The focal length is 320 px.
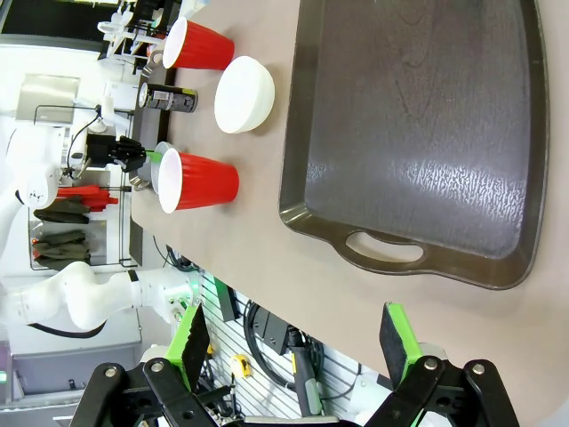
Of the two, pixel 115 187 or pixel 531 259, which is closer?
pixel 531 259

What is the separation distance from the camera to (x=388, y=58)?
0.291 metres

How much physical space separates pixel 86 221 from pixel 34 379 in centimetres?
241.1

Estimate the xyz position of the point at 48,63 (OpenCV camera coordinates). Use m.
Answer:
(-2.629, -1.741, 2.567)

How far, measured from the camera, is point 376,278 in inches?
12.52

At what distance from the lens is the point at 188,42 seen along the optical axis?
18.01 inches

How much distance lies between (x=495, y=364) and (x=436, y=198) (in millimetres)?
159

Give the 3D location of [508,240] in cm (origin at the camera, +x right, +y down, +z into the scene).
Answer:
(18.0, 1.6, 21.6)

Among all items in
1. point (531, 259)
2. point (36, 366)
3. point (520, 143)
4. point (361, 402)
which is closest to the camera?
point (531, 259)

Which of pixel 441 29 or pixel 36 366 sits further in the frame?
pixel 36 366

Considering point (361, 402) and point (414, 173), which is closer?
point (414, 173)

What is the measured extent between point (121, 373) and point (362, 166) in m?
0.295

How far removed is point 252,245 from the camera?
1.586 ft

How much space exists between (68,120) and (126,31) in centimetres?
146.8

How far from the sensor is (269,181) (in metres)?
0.449

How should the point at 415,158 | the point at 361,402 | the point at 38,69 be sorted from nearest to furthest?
the point at 415,158
the point at 361,402
the point at 38,69

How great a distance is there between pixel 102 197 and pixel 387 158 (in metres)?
3.721

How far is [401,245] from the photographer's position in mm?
294

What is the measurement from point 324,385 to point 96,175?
3.631m

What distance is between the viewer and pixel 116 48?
238.0 centimetres

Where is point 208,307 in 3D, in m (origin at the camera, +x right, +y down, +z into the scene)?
(-0.226, 0.256, 0.908)

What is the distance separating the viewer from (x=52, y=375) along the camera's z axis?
317.9 centimetres

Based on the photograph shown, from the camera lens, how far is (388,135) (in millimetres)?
300
